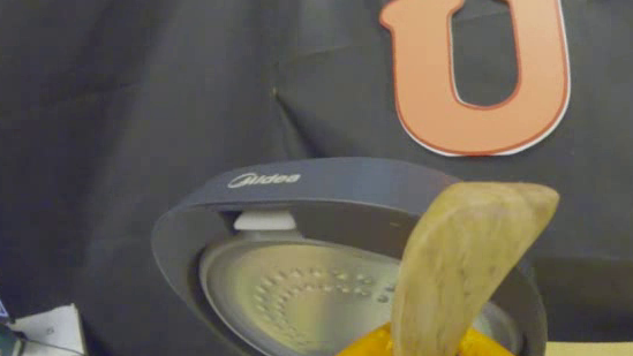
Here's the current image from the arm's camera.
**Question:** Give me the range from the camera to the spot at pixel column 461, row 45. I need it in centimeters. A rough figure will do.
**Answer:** It's 53 centimeters away.

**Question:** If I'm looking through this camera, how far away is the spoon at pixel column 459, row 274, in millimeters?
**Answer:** That's 86 millimeters.

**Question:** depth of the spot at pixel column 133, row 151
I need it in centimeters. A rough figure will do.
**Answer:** That's 70 centimeters.

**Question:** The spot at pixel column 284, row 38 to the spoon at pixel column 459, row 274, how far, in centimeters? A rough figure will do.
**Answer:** Around 87 centimeters.

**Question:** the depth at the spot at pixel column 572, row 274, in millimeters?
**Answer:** About 448 millimeters from the camera.

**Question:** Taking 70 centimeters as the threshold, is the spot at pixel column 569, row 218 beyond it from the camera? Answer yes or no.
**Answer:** No

